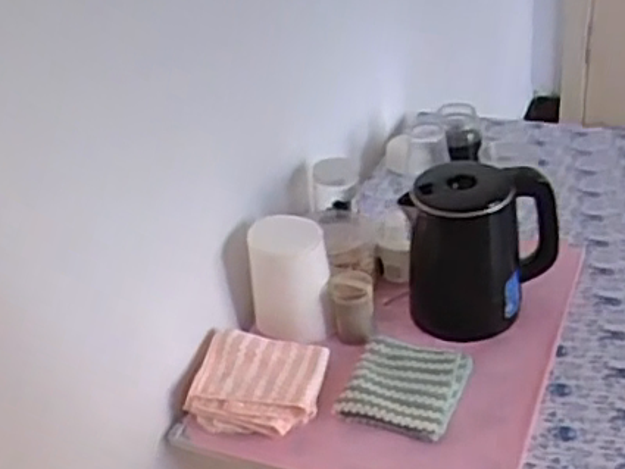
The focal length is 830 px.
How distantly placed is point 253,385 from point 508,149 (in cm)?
64.4

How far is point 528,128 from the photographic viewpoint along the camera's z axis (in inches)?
54.05

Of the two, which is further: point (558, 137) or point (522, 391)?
point (558, 137)

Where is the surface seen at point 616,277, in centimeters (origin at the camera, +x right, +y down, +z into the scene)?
(38.1, 5.3, 102.7)

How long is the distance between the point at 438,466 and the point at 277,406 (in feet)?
0.585

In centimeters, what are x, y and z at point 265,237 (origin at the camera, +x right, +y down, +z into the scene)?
(-5.4, 0.4, 95.4)

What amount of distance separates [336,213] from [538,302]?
0.285 meters

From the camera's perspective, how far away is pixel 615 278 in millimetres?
1024

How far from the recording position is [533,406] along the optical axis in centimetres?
85.2

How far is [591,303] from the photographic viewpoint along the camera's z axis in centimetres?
98.5

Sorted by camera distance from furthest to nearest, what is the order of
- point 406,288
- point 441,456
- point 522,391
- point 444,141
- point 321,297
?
point 444,141 → point 406,288 → point 321,297 → point 522,391 → point 441,456

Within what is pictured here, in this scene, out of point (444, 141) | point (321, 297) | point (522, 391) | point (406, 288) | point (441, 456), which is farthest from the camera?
point (444, 141)

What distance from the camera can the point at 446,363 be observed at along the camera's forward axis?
90.4 cm

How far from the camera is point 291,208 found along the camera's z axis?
44.92 inches

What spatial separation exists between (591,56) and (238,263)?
191.9 centimetres

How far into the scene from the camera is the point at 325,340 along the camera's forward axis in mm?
997

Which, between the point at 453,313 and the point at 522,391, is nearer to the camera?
the point at 522,391

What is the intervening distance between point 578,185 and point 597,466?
56.9cm

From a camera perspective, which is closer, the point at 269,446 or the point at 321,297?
the point at 269,446

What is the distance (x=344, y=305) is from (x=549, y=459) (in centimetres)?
28.8

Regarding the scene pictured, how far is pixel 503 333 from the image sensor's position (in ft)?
3.151

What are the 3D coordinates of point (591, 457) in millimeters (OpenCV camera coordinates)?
(271, 217, 785)

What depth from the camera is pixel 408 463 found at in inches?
31.16
